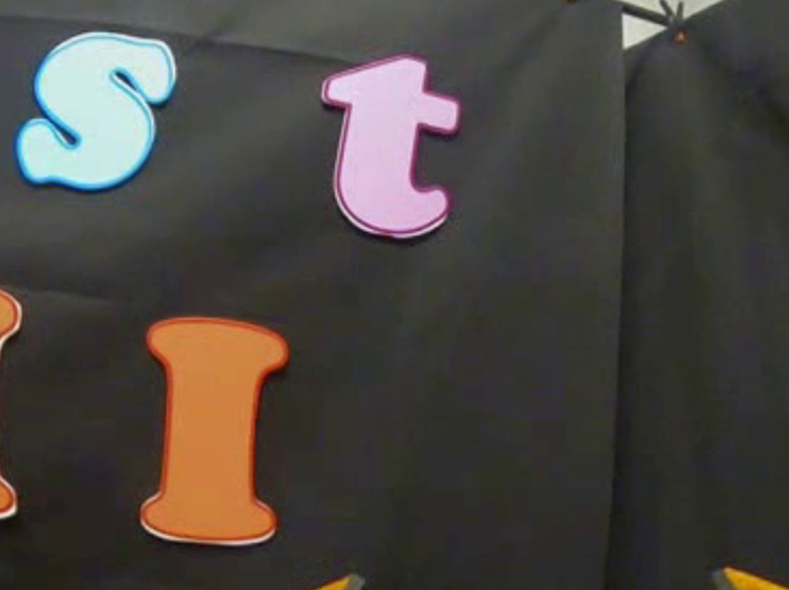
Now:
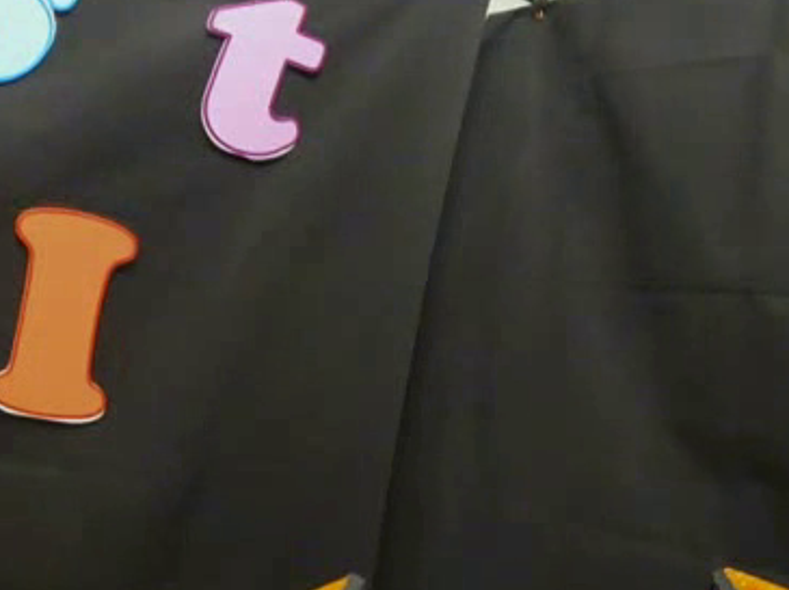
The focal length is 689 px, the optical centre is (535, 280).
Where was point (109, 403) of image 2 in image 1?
[278, 520]
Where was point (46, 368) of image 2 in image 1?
[203, 489]
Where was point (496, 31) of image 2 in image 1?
[638, 62]
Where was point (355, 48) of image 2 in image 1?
[491, 101]
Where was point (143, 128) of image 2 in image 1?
[272, 219]
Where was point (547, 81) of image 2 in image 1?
[708, 103]
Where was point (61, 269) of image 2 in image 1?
[205, 382]
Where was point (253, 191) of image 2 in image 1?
[408, 272]
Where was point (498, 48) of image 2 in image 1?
[645, 79]
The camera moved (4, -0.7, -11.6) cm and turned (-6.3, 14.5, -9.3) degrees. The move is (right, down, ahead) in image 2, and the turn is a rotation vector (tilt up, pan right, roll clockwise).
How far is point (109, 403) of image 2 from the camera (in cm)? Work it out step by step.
Match in image 1: (278, 520)
Lens distortion: too large to triangulate
Depth ≈ 73.7 cm
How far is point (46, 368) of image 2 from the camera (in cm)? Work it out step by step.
Match in image 1: (203, 489)
Lens distortion: too large to triangulate
Depth ≈ 68.6 cm
